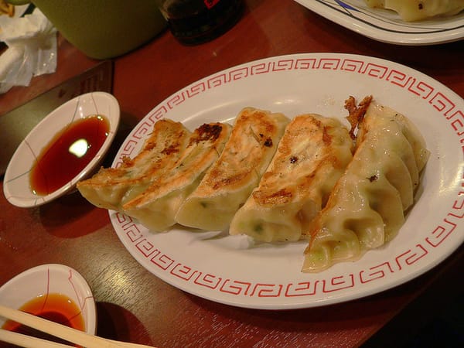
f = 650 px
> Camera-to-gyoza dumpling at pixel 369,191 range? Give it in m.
0.299
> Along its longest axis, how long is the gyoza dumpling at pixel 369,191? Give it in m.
0.079
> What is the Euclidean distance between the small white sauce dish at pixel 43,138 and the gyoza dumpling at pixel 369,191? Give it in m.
0.247
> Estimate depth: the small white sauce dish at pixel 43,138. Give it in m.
0.450
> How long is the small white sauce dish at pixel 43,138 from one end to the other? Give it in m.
0.099
